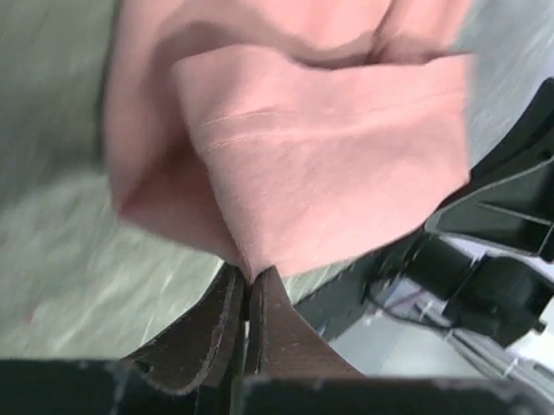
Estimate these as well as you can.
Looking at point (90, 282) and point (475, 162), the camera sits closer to point (90, 282).
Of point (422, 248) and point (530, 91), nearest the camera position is point (422, 248).
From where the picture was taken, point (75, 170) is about 161 mm away.
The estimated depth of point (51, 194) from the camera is 158 mm.
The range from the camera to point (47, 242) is 167 mm.
